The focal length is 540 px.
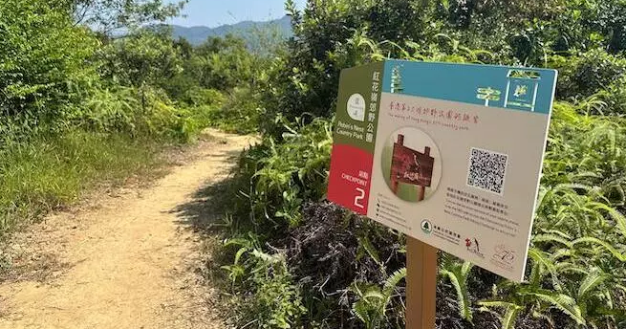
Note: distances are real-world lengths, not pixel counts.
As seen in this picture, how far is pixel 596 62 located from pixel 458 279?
3546mm

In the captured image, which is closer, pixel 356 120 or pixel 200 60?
pixel 356 120

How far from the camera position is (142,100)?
836 cm

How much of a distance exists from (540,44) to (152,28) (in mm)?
10015

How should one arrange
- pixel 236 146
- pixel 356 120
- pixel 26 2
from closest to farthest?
pixel 356 120
pixel 26 2
pixel 236 146

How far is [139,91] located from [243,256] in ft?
17.9

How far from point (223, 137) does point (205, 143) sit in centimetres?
104

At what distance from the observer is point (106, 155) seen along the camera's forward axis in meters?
6.21

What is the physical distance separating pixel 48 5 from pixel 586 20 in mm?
6683

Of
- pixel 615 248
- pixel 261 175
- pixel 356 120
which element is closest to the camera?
pixel 356 120

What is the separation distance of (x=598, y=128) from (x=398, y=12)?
2.26 m

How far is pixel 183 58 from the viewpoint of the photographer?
48.1ft

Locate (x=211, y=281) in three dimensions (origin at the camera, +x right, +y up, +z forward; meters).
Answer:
(-0.68, -0.79, 3.62)

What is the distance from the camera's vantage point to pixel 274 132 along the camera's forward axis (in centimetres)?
517

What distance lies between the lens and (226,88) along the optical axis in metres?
14.2

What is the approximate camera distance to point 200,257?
4.01 metres

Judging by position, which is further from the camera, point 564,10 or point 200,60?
point 200,60

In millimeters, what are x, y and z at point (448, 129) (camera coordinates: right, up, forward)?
(440, 113, 1736)

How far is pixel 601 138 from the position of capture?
3656 mm

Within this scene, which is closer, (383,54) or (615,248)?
(615,248)

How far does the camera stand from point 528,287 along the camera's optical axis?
251 cm

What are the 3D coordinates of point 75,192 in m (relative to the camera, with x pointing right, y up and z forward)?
(-2.28, -0.27, 5.13)

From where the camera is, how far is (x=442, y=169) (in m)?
1.76
